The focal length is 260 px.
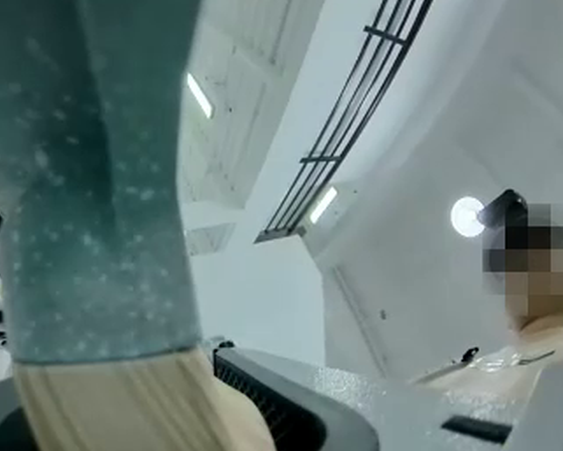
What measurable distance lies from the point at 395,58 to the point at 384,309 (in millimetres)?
4566

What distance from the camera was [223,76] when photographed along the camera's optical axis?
115.17 inches

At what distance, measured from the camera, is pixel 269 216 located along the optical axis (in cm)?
342.8

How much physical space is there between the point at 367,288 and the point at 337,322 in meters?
1.373

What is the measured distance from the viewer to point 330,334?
6.846 m

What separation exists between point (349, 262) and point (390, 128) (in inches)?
126.02

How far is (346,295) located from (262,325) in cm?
338.5

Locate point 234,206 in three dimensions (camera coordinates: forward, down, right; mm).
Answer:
(3147, -233, -554)

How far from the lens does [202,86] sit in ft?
11.149

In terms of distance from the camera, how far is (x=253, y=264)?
3753 mm

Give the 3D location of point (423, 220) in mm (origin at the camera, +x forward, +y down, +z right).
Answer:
(4482, -84, 2370)

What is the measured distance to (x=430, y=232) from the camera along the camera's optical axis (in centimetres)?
442.5

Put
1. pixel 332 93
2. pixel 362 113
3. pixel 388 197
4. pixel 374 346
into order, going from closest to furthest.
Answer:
pixel 332 93
pixel 362 113
pixel 388 197
pixel 374 346

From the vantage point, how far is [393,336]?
5.358m

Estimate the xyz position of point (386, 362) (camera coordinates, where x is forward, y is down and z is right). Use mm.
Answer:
(5529, 2860, 2387)

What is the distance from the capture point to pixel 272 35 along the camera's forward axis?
229.0cm

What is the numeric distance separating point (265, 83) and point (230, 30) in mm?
1178

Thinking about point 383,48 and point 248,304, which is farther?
point 248,304

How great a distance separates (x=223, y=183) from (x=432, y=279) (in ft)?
12.509

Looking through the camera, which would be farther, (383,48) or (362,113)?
(362,113)

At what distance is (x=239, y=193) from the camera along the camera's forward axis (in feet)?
10.354

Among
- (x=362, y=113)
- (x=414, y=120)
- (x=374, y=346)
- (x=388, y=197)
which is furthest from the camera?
(x=374, y=346)

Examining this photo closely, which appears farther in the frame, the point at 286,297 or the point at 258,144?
the point at 286,297
